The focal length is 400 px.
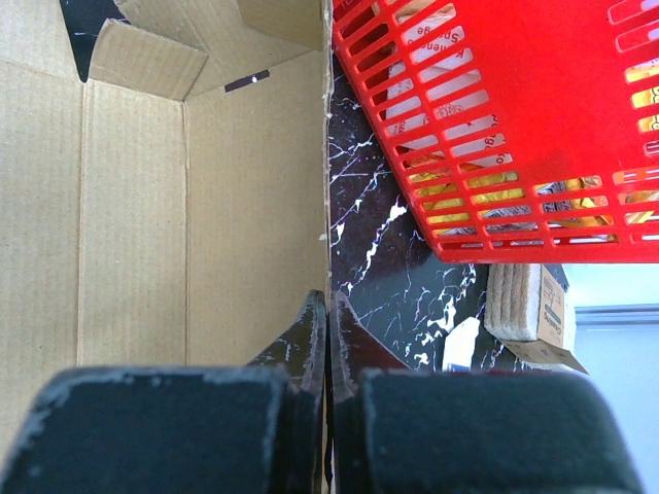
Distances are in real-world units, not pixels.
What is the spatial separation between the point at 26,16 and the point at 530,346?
509 mm

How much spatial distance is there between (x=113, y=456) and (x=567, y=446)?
0.111 ft

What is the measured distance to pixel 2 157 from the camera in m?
0.18

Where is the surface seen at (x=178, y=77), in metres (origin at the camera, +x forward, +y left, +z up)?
(0.221, 0.086, 0.096)

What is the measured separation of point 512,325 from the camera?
1.443 feet

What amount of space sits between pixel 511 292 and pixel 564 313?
0.12 meters

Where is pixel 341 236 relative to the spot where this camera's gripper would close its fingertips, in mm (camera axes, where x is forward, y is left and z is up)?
(168, -8, 31)

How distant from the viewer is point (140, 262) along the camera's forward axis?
21.6 cm

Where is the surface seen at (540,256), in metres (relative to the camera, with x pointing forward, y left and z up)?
(0.322, -0.166, -0.004)

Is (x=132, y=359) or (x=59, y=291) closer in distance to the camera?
(x=59, y=291)

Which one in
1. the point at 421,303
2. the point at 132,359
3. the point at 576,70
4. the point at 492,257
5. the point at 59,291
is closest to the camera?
the point at 59,291

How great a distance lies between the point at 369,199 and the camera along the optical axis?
0.35 m

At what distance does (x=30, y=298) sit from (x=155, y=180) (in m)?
0.09

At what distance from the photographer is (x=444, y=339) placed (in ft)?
1.31

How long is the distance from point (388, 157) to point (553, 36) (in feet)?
0.53

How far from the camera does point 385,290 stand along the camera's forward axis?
346 millimetres

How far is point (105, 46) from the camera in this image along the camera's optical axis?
7.74 inches

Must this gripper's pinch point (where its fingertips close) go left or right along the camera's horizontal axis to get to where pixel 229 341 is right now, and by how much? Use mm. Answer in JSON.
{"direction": "left", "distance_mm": 54}

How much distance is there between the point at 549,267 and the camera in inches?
25.57

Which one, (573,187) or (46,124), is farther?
(573,187)

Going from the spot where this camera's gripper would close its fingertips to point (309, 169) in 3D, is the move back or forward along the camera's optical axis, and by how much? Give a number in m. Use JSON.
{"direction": "forward", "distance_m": 0.040}

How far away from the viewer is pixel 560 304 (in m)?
0.51

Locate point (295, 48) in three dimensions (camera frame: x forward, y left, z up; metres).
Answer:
(0.193, 0.019, 0.097)

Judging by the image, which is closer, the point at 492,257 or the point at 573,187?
the point at 573,187

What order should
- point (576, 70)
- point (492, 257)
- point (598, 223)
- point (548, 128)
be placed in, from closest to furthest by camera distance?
point (576, 70) → point (548, 128) → point (598, 223) → point (492, 257)

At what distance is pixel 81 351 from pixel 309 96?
16.5cm

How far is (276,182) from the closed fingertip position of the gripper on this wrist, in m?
0.08
